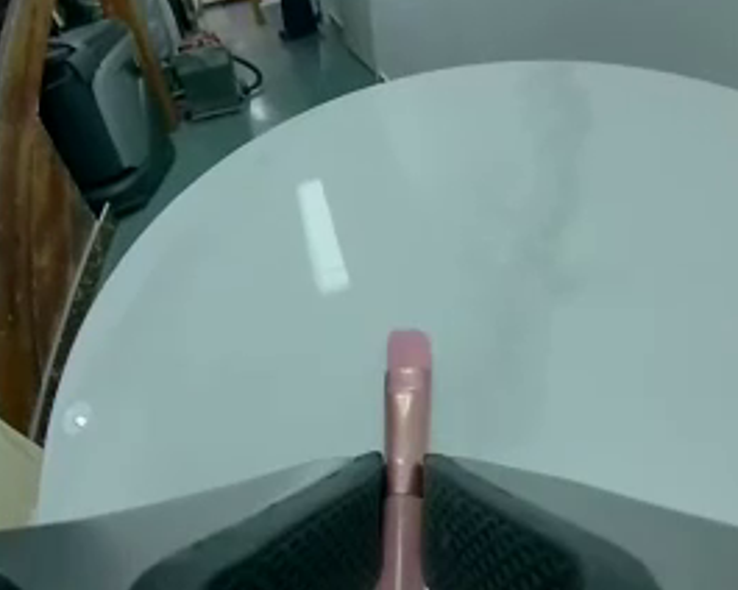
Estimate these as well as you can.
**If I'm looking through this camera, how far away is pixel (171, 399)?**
162 millimeters

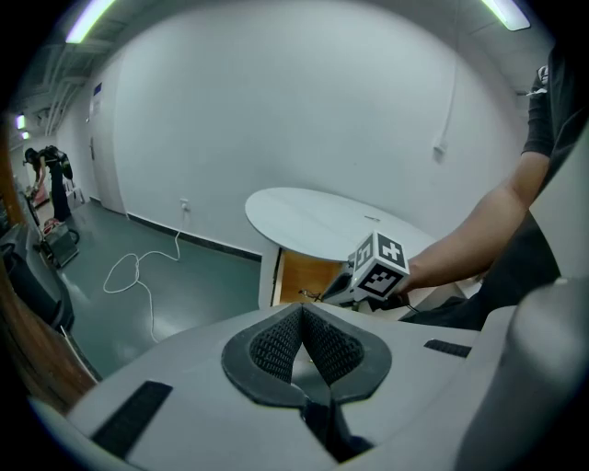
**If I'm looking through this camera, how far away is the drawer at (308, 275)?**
554 millimeters

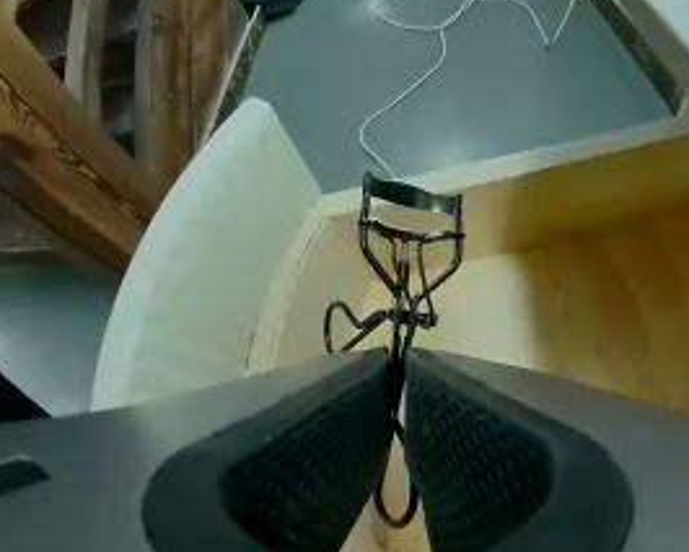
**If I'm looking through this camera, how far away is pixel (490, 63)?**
1049 millimeters

